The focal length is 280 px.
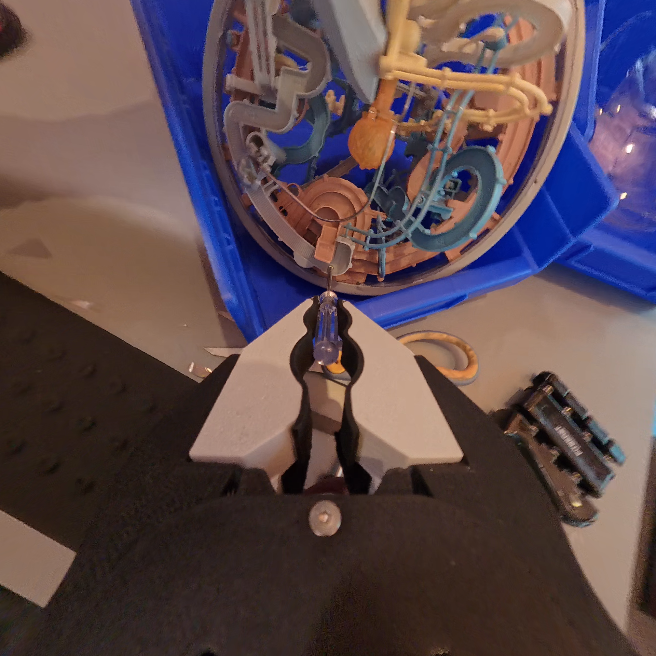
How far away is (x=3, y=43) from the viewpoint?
0.767 feet

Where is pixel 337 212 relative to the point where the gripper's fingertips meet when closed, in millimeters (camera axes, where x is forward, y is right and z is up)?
(18, 5, 57)

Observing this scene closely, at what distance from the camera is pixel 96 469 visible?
0.153 meters

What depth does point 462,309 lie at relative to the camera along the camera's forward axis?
237mm

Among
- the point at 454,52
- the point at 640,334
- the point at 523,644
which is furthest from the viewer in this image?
the point at 640,334

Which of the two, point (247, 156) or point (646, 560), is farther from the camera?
point (646, 560)

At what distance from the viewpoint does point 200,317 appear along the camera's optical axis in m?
0.206

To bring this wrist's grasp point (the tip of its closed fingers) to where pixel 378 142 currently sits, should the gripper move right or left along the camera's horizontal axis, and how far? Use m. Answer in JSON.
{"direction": "right", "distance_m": 0.028}

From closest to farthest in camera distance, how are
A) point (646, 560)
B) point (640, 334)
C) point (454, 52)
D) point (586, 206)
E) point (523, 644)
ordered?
point (523, 644) < point (454, 52) < point (586, 206) < point (646, 560) < point (640, 334)

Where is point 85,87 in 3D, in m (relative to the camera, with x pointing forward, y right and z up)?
(0.241, -0.213, 0.211)

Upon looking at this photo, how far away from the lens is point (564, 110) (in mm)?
149

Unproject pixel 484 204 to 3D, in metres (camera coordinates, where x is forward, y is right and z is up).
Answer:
(0.141, 0.080, 0.063)

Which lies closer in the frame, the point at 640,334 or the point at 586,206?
the point at 586,206

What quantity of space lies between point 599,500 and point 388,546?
0.275 m

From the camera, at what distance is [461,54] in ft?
0.450

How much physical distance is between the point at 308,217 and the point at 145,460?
0.505 ft

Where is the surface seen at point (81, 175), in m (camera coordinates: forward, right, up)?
(0.221, -0.197, 0.122)

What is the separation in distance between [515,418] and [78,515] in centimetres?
27.3

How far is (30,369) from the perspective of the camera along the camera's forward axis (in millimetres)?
162

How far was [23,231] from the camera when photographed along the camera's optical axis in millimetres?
203

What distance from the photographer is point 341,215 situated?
171 millimetres

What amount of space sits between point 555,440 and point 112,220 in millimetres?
372

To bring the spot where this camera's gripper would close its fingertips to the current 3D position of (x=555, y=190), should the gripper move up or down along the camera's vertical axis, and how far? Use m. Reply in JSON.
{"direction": "up", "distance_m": 0.072}

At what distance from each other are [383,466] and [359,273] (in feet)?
0.482

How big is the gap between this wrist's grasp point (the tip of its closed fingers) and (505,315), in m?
0.178

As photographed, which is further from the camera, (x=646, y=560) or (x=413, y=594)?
(x=646, y=560)

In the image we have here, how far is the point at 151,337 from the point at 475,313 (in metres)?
0.258
